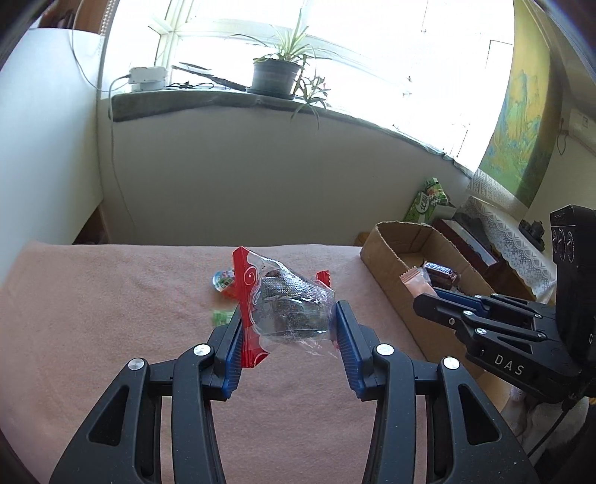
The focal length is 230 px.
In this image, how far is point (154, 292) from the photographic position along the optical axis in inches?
8.67

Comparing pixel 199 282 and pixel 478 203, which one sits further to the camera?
pixel 478 203

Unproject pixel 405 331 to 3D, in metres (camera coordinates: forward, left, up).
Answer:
(0.255, -0.142, -0.108)

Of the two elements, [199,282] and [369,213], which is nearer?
[199,282]

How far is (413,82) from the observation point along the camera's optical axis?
3.945 ft

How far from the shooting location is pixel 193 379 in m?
0.06

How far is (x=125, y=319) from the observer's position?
18.3 cm

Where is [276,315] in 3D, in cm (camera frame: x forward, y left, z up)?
(9.7, 0.8, -3.0)

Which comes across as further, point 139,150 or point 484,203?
point 484,203

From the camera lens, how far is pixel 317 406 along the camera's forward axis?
0.17 metres

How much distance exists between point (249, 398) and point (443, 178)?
1091 millimetres

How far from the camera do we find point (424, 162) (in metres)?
0.78

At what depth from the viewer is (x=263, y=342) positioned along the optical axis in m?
0.09

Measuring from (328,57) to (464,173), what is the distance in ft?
3.36

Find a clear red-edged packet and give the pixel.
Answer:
(287,302)

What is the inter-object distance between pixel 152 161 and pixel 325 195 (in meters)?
0.56

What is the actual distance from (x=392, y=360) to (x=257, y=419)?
149 mm

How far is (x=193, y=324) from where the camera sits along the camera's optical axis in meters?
0.21
